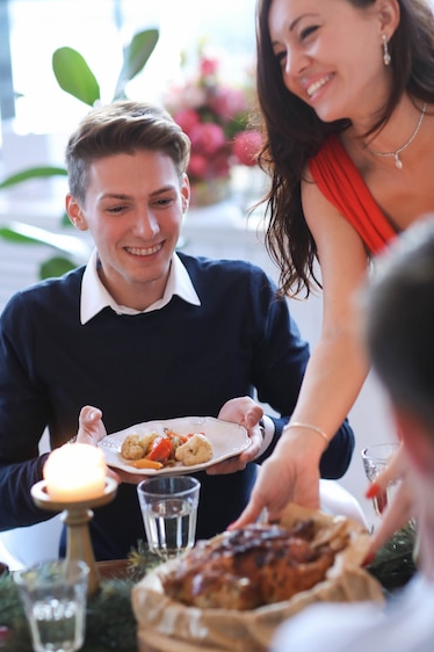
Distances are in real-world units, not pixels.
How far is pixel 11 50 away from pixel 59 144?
0.55 metres

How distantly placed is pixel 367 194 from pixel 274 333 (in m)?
0.41

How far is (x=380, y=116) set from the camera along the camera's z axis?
2045 mm

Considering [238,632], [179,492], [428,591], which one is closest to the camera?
[428,591]

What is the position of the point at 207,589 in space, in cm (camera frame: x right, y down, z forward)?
(-1, 30, 122)

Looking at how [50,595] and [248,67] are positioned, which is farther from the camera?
[248,67]

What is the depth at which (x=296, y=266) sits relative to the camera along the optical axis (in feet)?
7.18

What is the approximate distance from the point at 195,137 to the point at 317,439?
2.46m

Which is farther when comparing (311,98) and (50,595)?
(311,98)

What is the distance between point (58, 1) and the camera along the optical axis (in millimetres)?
4624

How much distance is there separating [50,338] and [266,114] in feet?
2.14

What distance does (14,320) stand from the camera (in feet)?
7.41

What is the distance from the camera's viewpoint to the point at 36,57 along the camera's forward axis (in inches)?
188

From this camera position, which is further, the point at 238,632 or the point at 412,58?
the point at 412,58

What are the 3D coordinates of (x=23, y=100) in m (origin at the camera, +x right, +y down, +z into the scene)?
(-0.88, -1.03, 4.82)

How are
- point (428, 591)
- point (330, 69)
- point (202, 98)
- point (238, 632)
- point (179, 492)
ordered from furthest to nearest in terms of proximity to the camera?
point (202, 98) > point (330, 69) > point (179, 492) > point (238, 632) > point (428, 591)

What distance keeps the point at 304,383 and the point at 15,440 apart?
0.69m

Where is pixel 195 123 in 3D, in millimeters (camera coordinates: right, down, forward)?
(-81, -765, 3988)

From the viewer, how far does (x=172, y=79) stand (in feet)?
13.7

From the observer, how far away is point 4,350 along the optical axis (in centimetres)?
224

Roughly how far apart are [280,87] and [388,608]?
1.09 m

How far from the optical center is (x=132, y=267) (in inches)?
86.2

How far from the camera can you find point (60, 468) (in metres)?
1.33
